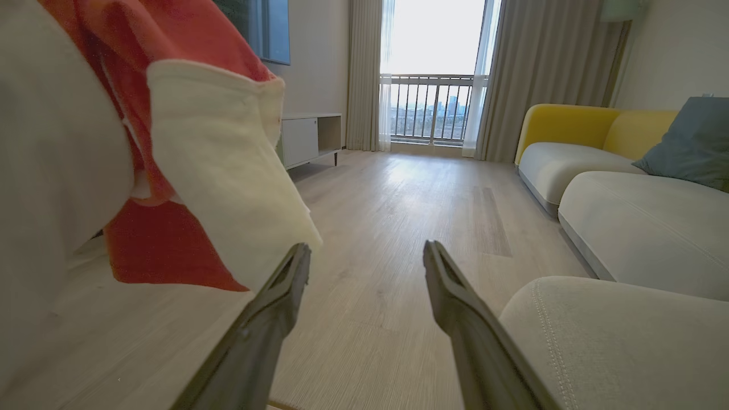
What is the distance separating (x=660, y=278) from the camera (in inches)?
27.85

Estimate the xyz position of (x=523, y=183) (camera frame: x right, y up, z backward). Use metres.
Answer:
(1.362, 0.182, -2.400)

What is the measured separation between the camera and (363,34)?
3393mm

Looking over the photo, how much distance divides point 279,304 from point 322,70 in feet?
10.763

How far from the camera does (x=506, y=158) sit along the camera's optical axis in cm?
341.5

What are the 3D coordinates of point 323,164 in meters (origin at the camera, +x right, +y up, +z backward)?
(-0.406, 0.408, -2.880)

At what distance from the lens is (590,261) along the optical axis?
1.088 metres

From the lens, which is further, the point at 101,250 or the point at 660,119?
the point at 660,119

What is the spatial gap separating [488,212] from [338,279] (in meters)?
1.131

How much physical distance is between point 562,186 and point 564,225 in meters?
0.277

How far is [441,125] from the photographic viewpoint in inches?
143.56

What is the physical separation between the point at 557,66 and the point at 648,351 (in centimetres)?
365.5

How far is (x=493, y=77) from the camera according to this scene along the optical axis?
320.3cm

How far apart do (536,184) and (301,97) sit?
212.3cm

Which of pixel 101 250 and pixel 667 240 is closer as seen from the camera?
pixel 667 240

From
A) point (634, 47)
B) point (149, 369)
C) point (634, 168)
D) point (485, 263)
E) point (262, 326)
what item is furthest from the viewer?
point (634, 47)

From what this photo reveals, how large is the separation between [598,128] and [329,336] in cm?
270.6

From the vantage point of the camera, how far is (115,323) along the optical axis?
80.8 cm

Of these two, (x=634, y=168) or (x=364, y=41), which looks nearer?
(x=634, y=168)

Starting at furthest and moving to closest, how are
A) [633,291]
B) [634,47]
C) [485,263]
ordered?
[634,47] > [485,263] > [633,291]

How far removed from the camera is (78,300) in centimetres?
89.1

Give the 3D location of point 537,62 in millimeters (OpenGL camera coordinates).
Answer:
(1917, 1566, -3052)

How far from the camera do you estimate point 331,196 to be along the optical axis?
1935 millimetres
